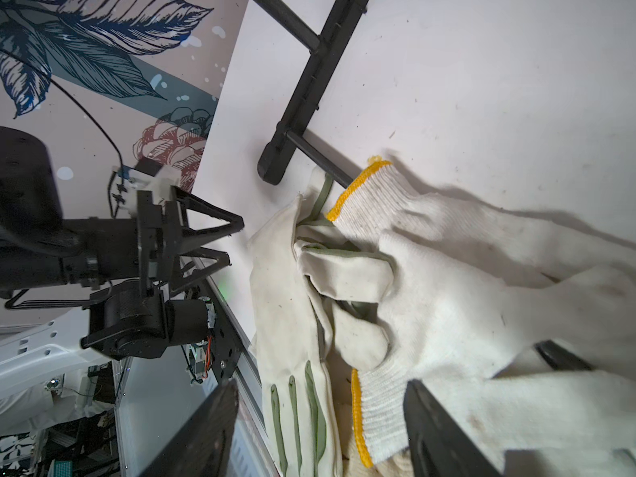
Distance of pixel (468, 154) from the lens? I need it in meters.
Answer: 0.202
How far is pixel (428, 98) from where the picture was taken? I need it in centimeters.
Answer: 22.9
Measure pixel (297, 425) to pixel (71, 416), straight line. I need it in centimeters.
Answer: 138.8
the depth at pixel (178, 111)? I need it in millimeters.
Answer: 573
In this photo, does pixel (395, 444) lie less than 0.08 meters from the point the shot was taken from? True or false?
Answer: False.
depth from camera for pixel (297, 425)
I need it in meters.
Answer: 0.251
